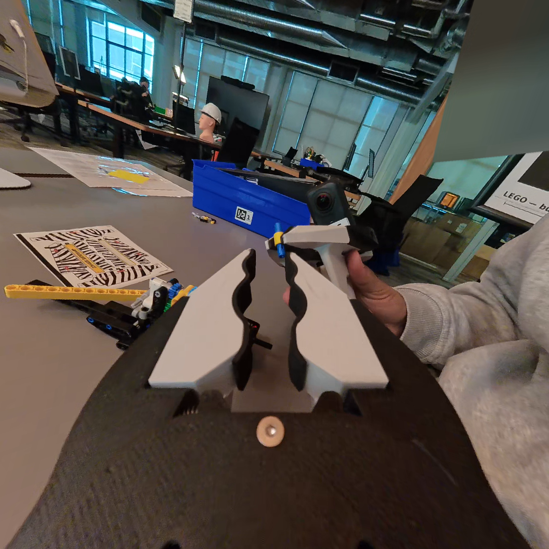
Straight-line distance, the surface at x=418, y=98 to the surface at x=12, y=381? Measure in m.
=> roughly 6.458 metres
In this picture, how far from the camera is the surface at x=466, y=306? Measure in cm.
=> roughly 29.4 centimetres
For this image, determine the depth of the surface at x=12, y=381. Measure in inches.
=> roughly 5.8 inches
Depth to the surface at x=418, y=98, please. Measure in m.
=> roughly 4.588 metres
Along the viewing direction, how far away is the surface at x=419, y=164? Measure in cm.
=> roughly 236.5 centimetres
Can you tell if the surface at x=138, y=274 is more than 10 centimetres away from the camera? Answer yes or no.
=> yes
